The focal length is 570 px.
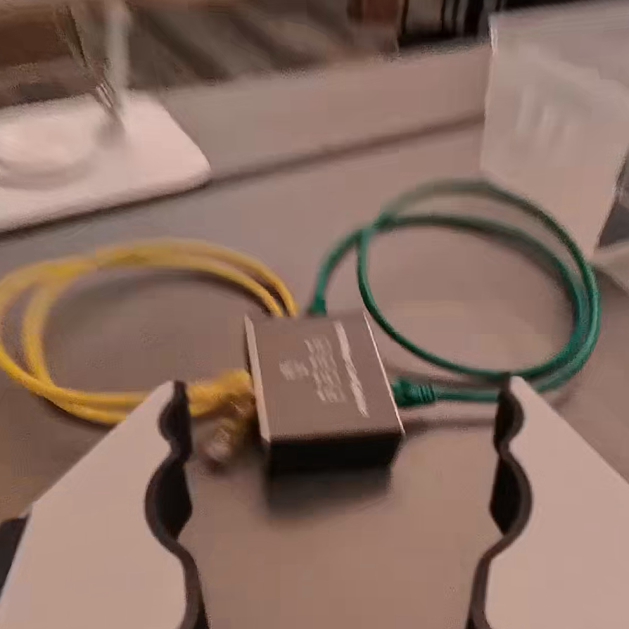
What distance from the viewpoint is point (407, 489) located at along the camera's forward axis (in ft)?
0.830

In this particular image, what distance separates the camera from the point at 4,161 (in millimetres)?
466

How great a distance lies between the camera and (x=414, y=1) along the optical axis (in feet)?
11.171

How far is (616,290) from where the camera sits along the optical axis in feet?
1.217

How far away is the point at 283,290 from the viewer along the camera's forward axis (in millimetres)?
358

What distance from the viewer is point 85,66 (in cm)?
264.8

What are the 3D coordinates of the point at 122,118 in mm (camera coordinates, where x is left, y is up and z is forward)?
(154, 149, 521)

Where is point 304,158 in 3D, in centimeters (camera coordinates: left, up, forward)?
(0.5, 11.7, 50.5)

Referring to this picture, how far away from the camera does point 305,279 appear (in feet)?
1.240

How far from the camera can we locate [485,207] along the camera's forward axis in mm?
449

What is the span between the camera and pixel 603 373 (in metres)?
0.313
